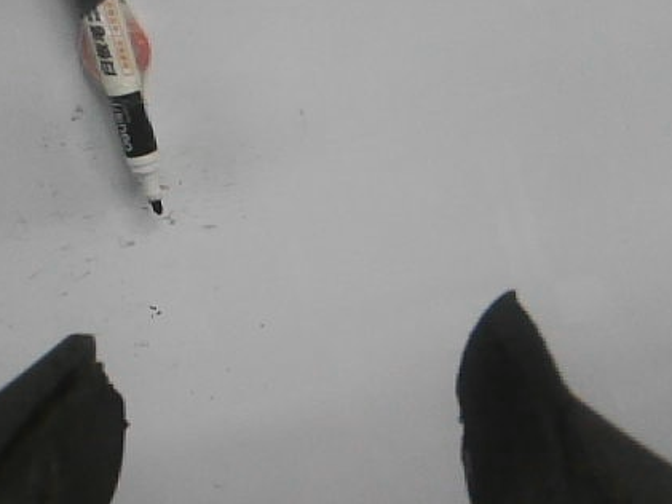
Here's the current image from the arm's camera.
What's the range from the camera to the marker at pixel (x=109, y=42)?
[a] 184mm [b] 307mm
[b]
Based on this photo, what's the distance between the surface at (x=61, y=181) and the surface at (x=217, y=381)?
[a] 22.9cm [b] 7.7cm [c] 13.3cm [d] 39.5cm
[c]
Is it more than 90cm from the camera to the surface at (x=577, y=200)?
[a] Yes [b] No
[b]
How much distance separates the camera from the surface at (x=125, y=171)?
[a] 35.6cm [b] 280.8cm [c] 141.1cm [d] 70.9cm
[a]
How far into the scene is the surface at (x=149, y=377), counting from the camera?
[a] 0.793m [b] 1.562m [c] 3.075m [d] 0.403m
[d]
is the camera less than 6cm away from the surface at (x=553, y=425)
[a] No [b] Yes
[a]
